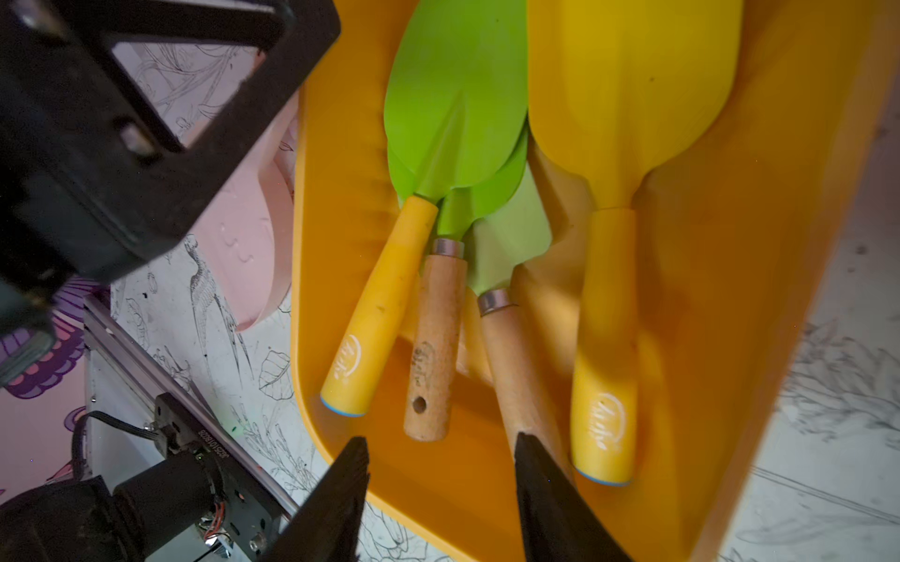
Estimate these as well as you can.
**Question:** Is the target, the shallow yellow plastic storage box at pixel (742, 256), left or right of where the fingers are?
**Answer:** The answer is right.

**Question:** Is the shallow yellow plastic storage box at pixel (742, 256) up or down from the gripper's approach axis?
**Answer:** You'd move up.

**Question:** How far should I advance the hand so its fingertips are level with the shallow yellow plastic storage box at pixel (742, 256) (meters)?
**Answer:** 0.026 meters.

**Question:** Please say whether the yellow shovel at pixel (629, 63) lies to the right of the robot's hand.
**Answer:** yes

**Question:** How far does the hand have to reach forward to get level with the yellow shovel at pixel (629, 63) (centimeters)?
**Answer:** Around 7.8 centimeters forward.

